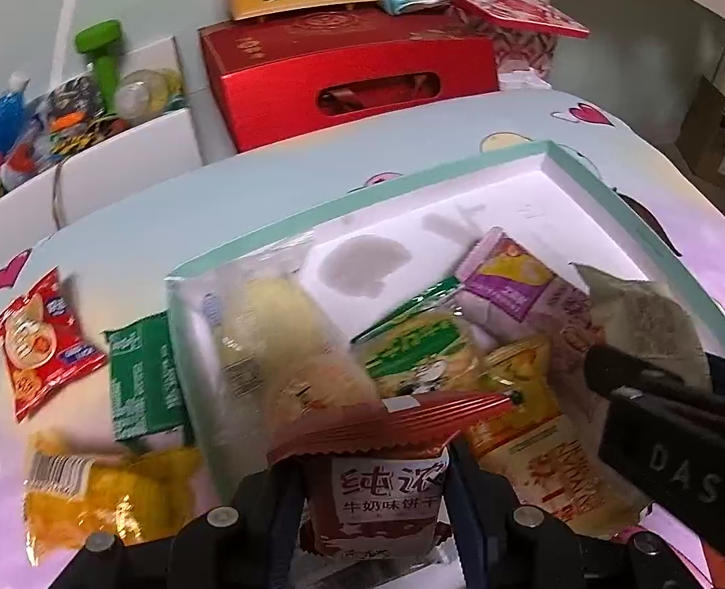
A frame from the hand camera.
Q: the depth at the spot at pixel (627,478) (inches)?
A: 3.0 in
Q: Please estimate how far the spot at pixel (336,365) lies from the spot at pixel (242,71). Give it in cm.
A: 33.3 cm
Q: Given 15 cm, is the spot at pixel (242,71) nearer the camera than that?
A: No
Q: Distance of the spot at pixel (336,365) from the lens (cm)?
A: 17.6 cm
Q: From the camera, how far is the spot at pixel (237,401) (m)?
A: 0.181 m
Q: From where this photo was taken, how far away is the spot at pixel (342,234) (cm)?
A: 26.9 cm
